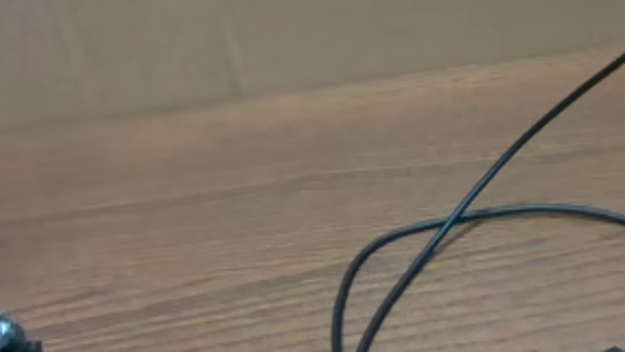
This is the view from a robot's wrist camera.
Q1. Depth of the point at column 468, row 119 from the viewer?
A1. 53.1 centimeters.

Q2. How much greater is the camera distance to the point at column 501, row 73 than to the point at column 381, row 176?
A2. 9.8 centimeters.

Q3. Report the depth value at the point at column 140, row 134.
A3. 63.9 centimeters.

